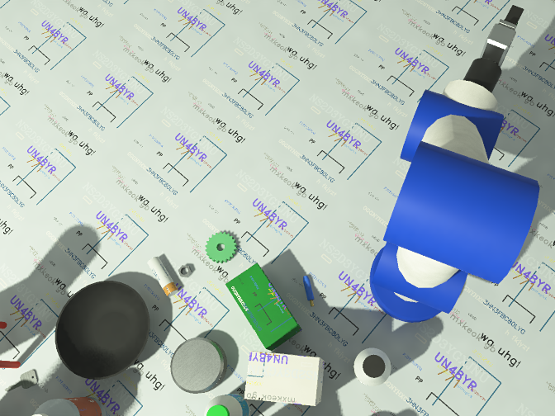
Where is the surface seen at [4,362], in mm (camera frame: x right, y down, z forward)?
(-431, 245, 870)

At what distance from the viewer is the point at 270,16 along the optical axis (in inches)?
41.91

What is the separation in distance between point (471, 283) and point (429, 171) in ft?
1.52

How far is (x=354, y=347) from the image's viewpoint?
2.789 feet

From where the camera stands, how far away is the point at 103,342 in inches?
35.43

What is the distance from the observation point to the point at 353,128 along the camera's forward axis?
96.8 cm

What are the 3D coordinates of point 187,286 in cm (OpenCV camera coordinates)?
(-15.3, 13.4, 91.5)

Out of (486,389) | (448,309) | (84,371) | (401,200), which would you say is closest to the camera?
(401,200)

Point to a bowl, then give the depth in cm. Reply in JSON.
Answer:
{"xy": [101, 329], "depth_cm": 90.7}

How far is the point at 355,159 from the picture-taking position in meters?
0.95

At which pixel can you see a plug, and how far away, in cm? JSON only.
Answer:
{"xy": [308, 290], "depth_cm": 87.6}

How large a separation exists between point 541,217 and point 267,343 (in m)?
0.51

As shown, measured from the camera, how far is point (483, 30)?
99.9 cm

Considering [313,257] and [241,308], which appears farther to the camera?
[313,257]

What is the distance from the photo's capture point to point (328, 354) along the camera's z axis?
2.795 ft

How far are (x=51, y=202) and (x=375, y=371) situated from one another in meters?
0.66

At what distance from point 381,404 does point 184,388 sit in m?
0.31

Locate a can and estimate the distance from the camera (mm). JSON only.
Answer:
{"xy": [198, 365], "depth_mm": 838}

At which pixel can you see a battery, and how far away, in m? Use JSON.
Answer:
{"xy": [163, 276], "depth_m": 0.904}

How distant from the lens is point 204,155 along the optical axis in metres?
0.99

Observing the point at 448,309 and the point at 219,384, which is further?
the point at 219,384
